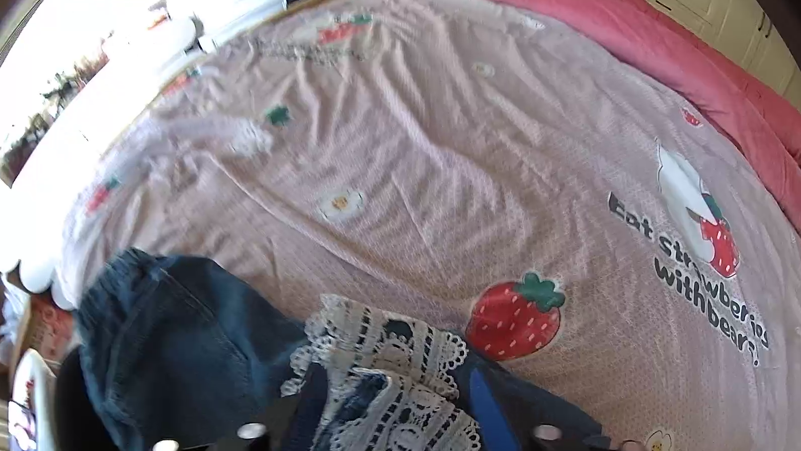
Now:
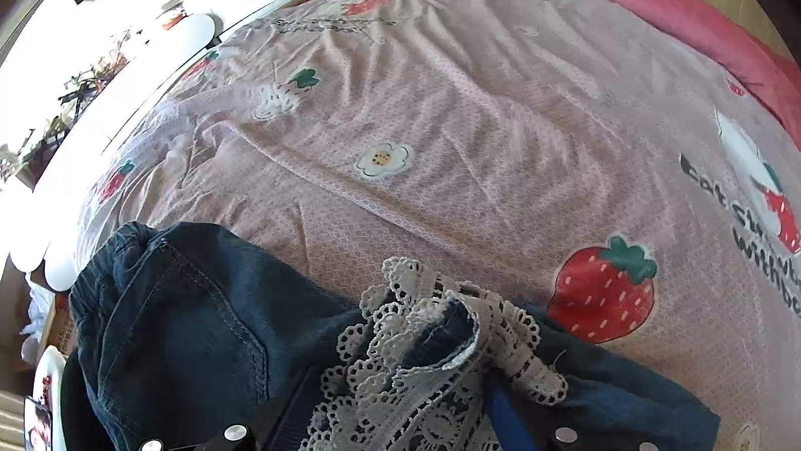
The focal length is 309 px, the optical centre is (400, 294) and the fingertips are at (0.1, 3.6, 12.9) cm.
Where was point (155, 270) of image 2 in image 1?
[159, 296]
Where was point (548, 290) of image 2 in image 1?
[466, 316]
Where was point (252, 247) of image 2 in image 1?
[236, 279]
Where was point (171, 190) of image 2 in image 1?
[158, 214]
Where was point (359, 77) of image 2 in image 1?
[326, 118]
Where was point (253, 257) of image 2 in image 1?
[239, 289]
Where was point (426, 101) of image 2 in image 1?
[381, 148]
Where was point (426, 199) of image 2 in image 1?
[373, 241]
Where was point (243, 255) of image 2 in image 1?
[231, 286]
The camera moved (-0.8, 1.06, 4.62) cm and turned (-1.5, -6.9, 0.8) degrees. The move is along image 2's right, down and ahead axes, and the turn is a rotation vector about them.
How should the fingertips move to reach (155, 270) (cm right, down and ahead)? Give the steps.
In image 1: (159, 296)
Lens distortion: too large to triangulate
Depth ≈ 12.2 cm
Right of the camera ≈ -12.6 cm
Down from the camera ≈ -1.2 cm
Offset = (right, down, depth) - fingertips = (-12.6, -1.2, 12.2) - (0.1, 3.6, 12.9) = (-12.7, -4.8, -0.7) cm
Would closing now pinch that exact spot? no
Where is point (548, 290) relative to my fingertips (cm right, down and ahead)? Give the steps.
In image 1: (466, 316)
Lens distortion: too large to triangulate
Depth ≈ 13.5 cm
Right of the camera ≈ 7.0 cm
Down from the camera ≈ -0.2 cm
Offset = (right, down, depth) - fingertips = (7.0, -0.2, 13.5) - (0.1, 3.6, 12.9) = (6.9, -3.8, 0.6) cm
Would closing now pinch that exact spot? no
